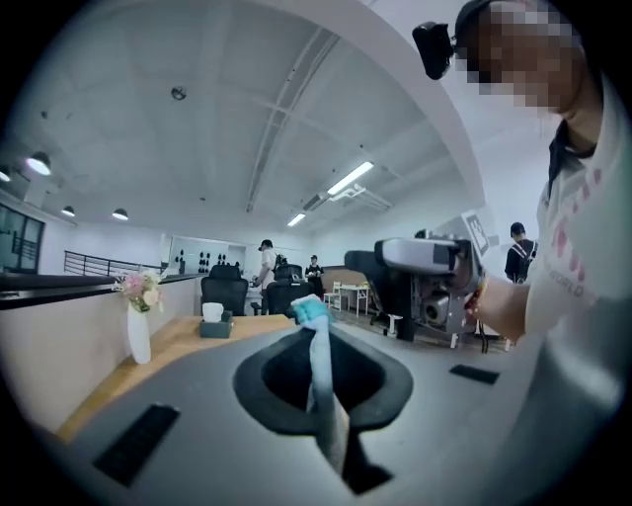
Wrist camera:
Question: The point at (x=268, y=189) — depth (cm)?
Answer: 392.9 centimeters

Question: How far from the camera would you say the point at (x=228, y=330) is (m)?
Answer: 0.618 meters

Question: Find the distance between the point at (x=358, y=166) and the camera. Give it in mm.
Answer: 2266 millimeters

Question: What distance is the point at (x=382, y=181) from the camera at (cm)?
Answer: 302.5 centimeters

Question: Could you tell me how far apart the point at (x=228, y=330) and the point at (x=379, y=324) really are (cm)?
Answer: 300.0 centimeters

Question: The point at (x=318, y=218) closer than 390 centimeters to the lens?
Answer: no

